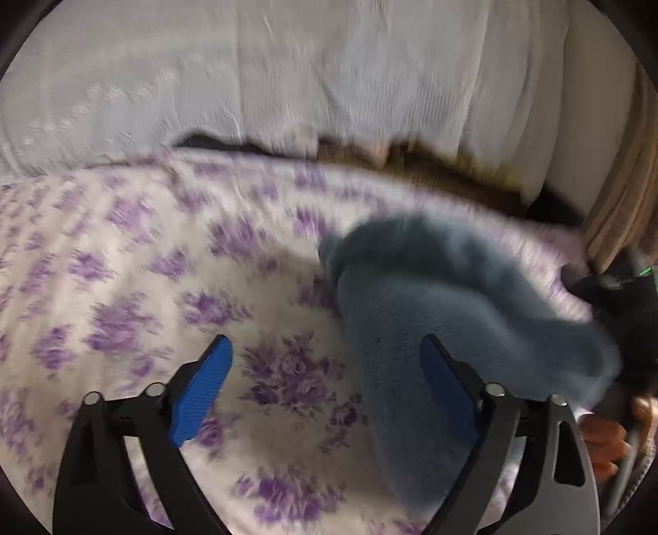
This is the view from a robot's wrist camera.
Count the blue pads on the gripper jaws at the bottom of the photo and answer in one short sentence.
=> There are two blue pads.
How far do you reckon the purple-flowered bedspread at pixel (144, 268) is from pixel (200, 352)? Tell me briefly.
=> 118 millimetres or so.
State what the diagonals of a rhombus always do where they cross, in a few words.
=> Bisect each other at right angles
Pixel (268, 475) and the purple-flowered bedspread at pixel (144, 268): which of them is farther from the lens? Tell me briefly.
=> Probably the purple-flowered bedspread at pixel (144, 268).
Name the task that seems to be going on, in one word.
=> Folding
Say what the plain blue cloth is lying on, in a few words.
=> A floral bedspread
